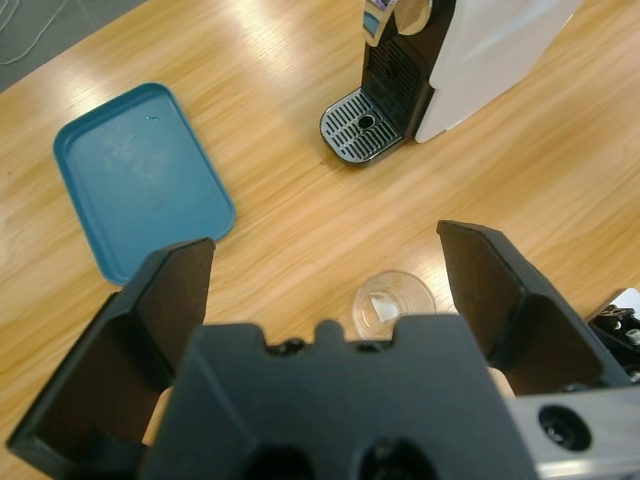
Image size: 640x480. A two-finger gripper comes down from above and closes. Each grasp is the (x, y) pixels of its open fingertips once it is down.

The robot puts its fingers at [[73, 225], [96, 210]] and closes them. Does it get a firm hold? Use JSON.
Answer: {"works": true}

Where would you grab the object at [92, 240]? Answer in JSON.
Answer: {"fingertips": [[61, 204], [91, 185]]}

